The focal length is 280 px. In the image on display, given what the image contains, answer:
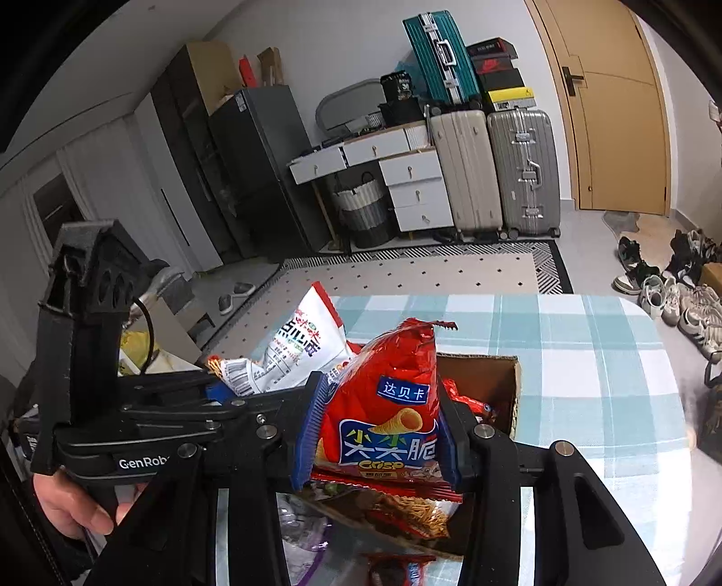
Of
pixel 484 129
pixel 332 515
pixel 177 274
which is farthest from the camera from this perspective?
pixel 177 274

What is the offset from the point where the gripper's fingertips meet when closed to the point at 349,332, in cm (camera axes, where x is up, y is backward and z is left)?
(0.3, -33.8, 4.4)

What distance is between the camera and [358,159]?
1475mm

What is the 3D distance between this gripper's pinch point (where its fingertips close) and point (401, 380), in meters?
0.048

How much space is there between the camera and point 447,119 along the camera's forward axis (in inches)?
45.18

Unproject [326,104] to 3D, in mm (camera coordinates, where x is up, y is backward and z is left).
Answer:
(1563, -1621, 360)

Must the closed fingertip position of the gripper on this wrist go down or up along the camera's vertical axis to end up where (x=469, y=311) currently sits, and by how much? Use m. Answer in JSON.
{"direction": "up", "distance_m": 0.038}

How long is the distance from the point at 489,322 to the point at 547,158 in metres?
1.273

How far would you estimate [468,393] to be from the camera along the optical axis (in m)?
0.245

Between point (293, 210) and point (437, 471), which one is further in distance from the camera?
point (293, 210)

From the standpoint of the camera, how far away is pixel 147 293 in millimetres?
979

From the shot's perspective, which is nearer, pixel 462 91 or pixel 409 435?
pixel 409 435

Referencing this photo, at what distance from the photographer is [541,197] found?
1.202 meters

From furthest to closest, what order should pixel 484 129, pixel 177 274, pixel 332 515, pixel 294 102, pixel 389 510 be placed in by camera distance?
pixel 294 102
pixel 177 274
pixel 484 129
pixel 389 510
pixel 332 515

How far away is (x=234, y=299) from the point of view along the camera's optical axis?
192.0cm

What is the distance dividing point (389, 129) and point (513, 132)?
68.4cm

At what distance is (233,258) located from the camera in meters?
2.635

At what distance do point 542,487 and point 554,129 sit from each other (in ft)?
6.850

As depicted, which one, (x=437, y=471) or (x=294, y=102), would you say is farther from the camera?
(x=294, y=102)

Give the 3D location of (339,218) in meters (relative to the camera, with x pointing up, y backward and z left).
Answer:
(0.703, -1.980, 0.261)

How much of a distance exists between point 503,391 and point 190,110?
291.3 centimetres

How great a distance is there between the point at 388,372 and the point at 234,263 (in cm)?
306.5

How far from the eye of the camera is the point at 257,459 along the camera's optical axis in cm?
6.4

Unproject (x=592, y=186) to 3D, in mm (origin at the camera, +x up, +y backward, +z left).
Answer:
(903, -1359, -1556)

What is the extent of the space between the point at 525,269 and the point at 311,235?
1528mm

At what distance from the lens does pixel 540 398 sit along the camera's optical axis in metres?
0.262

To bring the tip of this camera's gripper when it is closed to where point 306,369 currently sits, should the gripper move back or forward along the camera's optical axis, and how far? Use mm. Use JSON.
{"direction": "forward", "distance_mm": 27}
